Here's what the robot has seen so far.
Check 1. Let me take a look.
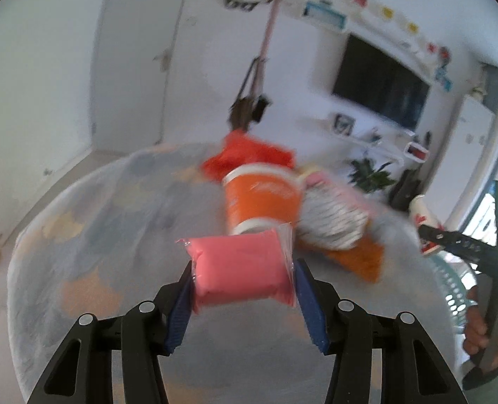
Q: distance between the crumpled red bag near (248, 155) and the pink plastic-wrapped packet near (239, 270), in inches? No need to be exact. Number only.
8
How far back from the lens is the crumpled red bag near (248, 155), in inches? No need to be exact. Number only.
11
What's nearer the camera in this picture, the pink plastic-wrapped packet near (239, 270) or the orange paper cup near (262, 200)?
pink plastic-wrapped packet
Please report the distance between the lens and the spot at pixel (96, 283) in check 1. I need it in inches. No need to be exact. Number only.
5
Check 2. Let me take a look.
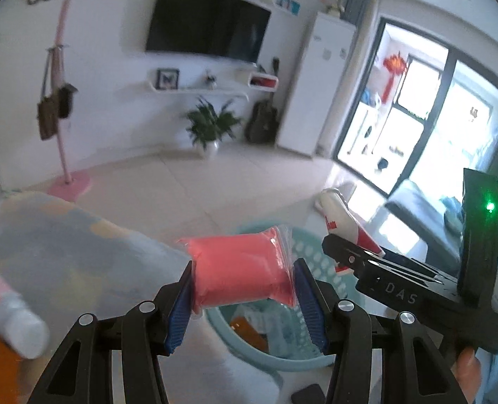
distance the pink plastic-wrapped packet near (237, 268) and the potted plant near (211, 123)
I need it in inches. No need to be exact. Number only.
65
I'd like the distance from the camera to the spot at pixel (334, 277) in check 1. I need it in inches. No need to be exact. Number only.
8
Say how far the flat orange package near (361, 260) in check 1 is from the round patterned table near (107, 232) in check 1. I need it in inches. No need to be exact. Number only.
10
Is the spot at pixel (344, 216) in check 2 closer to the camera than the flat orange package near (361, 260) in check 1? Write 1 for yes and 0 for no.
1
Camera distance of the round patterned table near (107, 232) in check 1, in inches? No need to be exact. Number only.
7
